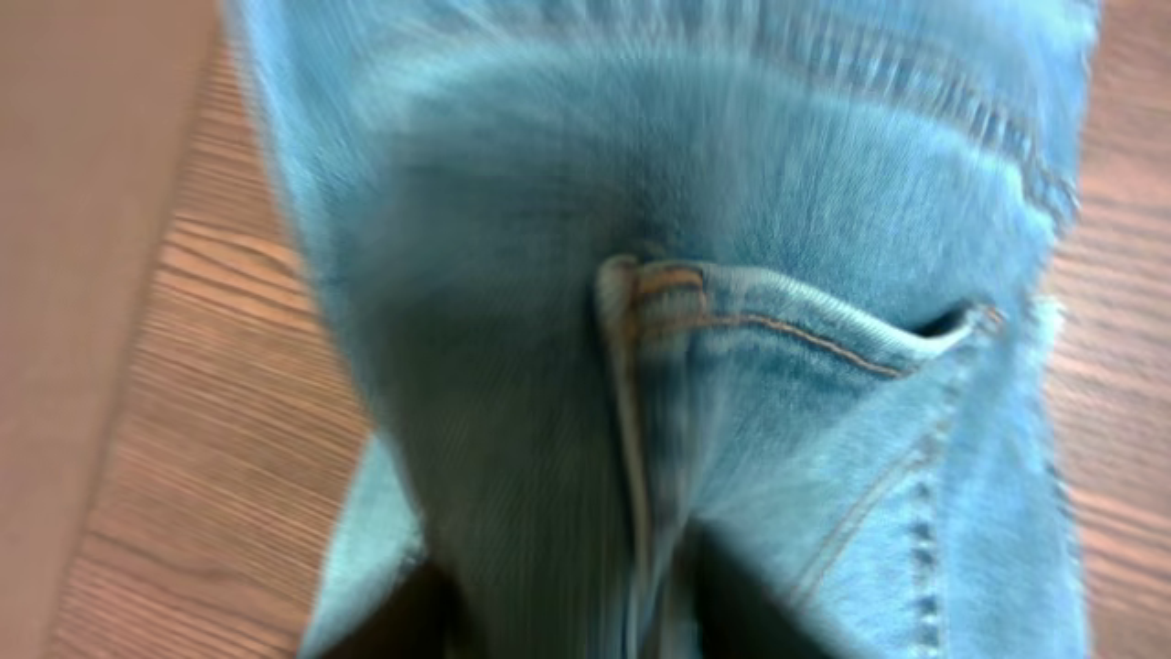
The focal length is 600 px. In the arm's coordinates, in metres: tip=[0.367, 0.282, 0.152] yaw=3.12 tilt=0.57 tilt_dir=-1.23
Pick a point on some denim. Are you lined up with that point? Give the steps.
Denim: pixel (681, 220)
Going straight down, the gripper lands at: (669, 438)
Offset right in the picture ≈ 0.005 m
Offset up in the picture ≈ 0.090 m
Picture right, in the arm's axes = (cos(yaw), sin(yaw)) = (cos(3.12), sin(3.12)) = (-1.000, 0.022)
Picture up, in the arm's axes = (-sin(yaw), cos(yaw)) = (-0.022, -1.000)
Move = offset right * picture right + offset up * picture up = 0.005 * (-1.000, 0.022) + 0.090 * (-0.022, -1.000) = (-0.007, -0.090) m
Goal = tip + move = (0.367, 0.282) + (-0.007, -0.090) = (0.360, 0.192) m
Distance to move = sqrt((-0.007)^2 + (-0.090)^2) = 0.090 m
Lined up (within 0.02 m)? 0.090 >= 0.02, so no
